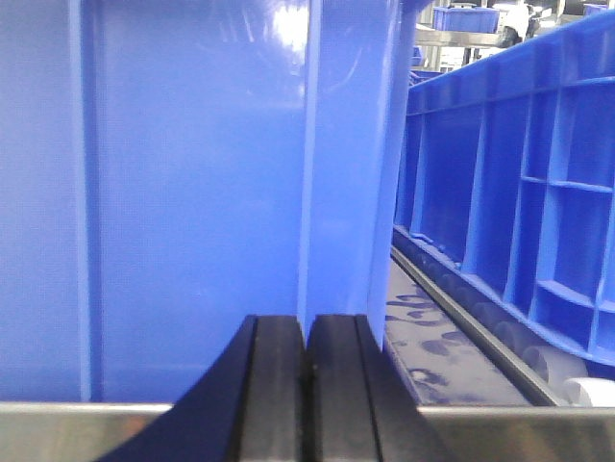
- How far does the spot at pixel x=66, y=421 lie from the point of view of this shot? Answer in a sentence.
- The spot at pixel x=66, y=421 is at a depth of 18.6 cm.
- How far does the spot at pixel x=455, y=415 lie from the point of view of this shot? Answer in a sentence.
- The spot at pixel x=455, y=415 is at a depth of 20.3 cm.
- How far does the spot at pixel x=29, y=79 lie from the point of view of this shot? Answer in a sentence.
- The spot at pixel x=29, y=79 is at a depth of 16.9 cm.
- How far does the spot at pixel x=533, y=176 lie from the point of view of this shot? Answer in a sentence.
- The spot at pixel x=533, y=176 is at a depth of 26.2 cm.
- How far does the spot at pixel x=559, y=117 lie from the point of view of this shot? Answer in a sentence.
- The spot at pixel x=559, y=117 is at a depth of 24.2 cm.
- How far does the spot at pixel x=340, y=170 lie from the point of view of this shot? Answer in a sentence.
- The spot at pixel x=340, y=170 is at a depth of 18.8 cm.
